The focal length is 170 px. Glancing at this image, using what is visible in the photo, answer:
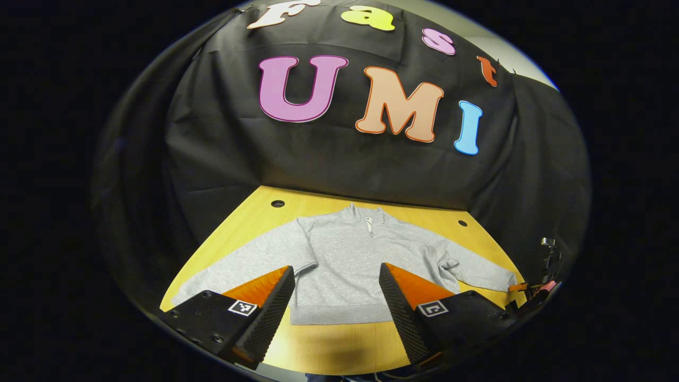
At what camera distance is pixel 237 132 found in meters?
0.530

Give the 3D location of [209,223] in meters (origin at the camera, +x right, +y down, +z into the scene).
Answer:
(-0.607, 0.151, 0.610)

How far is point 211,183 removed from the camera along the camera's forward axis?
1.858 feet

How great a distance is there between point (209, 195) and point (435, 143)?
95.7 cm

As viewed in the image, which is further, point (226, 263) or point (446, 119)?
point (446, 119)

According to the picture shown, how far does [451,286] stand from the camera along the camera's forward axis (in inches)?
11.95

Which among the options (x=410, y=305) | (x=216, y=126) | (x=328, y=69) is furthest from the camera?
(x=216, y=126)

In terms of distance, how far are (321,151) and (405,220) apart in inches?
16.68

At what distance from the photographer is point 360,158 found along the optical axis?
0.603 m

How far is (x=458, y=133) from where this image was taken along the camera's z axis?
52.0 cm

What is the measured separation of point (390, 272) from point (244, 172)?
70.6 cm

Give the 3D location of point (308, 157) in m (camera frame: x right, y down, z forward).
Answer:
(-0.116, -0.156, 0.607)

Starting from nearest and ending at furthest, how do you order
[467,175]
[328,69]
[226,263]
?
[226,263] → [328,69] → [467,175]

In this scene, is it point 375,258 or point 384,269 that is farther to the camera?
point 375,258

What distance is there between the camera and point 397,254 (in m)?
0.435

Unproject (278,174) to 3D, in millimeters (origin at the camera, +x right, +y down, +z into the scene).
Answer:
(-248, -93, 653)

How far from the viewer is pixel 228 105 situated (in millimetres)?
453

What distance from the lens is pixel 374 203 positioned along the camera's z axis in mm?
701

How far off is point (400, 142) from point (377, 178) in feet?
0.589

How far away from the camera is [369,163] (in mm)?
614

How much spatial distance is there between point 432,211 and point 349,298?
58.9cm

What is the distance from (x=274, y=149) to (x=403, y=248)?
59.1 centimetres

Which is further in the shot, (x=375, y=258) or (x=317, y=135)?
(x=317, y=135)
